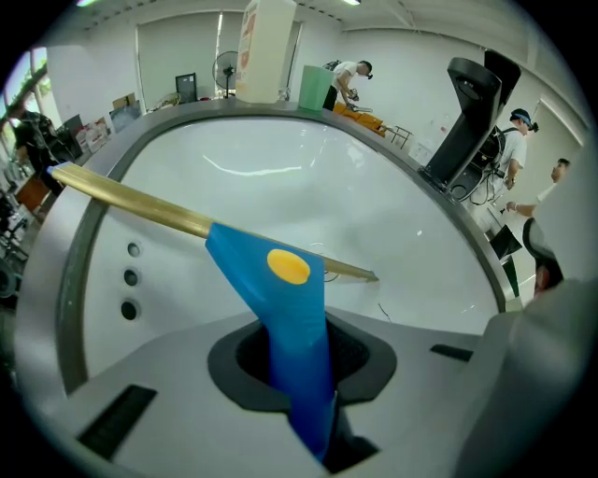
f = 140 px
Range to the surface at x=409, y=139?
Somewhere near 1864 mm.
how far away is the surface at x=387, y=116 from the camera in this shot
2052 mm, roughly.
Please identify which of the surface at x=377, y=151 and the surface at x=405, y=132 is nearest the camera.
Going with the surface at x=377, y=151.
